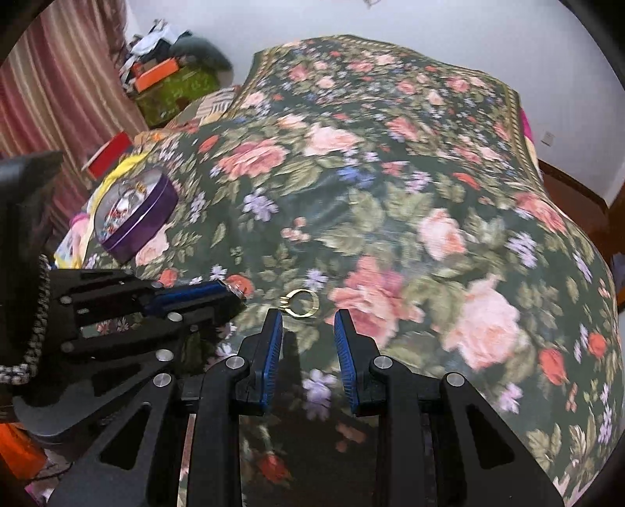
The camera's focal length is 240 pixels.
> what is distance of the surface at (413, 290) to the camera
130mm
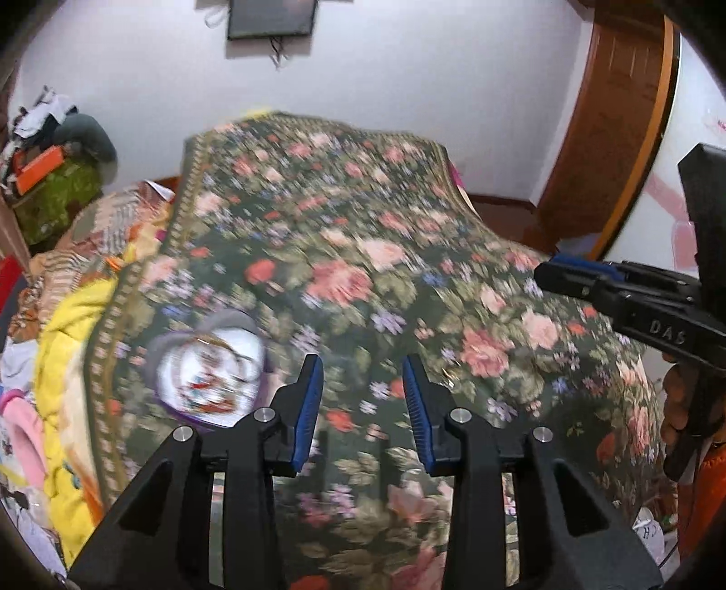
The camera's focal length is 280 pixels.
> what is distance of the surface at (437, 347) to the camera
249mm
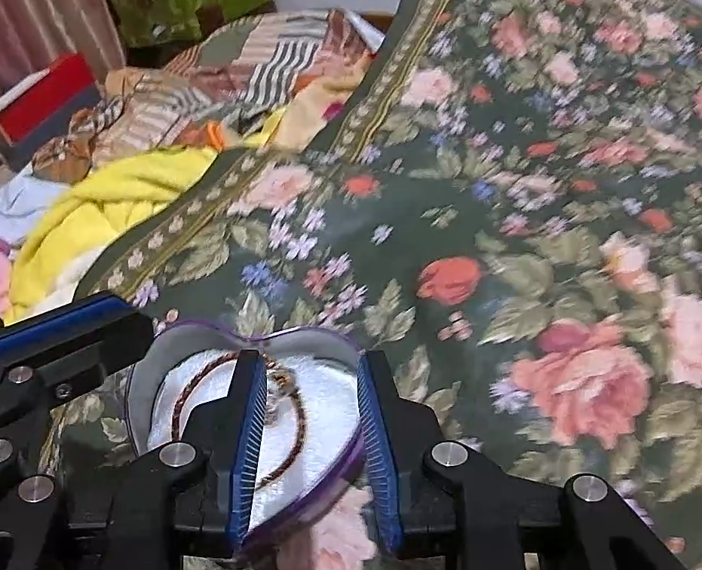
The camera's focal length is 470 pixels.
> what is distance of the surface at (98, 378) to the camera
119mm
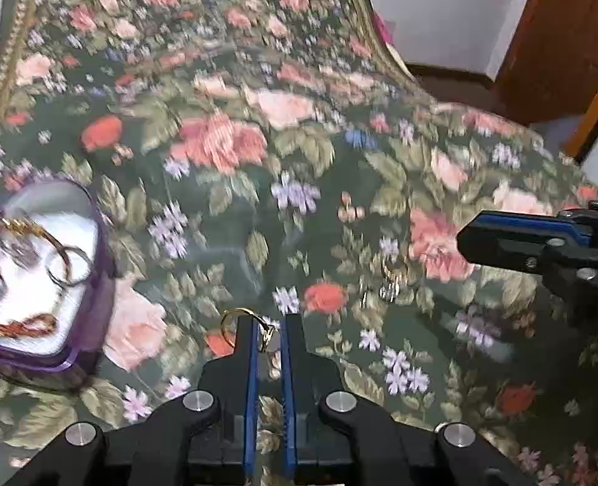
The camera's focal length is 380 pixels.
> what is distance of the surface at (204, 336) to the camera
170mm
